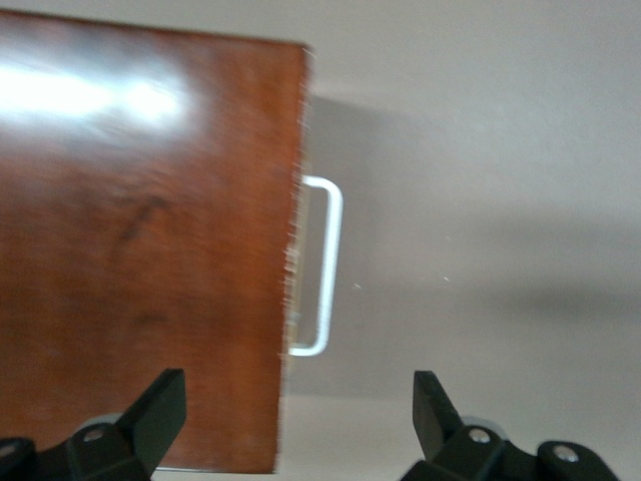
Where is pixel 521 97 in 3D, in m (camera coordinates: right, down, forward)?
(0.246, -0.183, 0.479)

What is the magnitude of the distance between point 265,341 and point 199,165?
0.140 m

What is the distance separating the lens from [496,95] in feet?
1.567

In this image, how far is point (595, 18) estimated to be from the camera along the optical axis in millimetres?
464

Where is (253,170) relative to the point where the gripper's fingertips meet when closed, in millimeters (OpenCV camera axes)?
(-39, -114, 110)

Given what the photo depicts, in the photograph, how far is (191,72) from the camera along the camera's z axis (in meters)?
0.260

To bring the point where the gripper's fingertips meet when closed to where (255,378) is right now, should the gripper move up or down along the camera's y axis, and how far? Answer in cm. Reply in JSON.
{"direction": "down", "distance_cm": 4.4}

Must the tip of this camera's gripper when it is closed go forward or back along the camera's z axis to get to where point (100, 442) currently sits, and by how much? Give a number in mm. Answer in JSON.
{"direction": "back", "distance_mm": 64}

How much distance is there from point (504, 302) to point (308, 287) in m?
0.270

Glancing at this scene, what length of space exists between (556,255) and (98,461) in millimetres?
567

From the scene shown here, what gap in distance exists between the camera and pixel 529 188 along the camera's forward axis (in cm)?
50.2

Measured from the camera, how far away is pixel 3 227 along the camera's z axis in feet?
0.906

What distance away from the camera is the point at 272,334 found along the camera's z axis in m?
0.301

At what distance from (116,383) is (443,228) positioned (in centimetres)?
40.2

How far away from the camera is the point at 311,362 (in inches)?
21.23

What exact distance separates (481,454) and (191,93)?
261 millimetres

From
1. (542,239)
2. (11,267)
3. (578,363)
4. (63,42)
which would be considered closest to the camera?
(63,42)

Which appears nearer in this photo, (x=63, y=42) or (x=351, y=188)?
(x=63, y=42)

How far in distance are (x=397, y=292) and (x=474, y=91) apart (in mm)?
271

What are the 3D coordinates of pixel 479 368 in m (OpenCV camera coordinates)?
(0.222, 0.176, 0.552)

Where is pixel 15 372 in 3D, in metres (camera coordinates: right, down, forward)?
(-0.240, 0.099, 0.300)

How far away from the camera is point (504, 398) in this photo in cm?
56.3

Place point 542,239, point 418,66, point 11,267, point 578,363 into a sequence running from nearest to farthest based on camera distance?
1. point 11,267
2. point 418,66
3. point 542,239
4. point 578,363

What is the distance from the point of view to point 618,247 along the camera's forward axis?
52.3 centimetres

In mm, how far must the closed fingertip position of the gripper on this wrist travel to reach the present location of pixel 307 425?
443

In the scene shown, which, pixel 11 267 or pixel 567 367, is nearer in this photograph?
pixel 11 267

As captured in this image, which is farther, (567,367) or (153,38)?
(567,367)
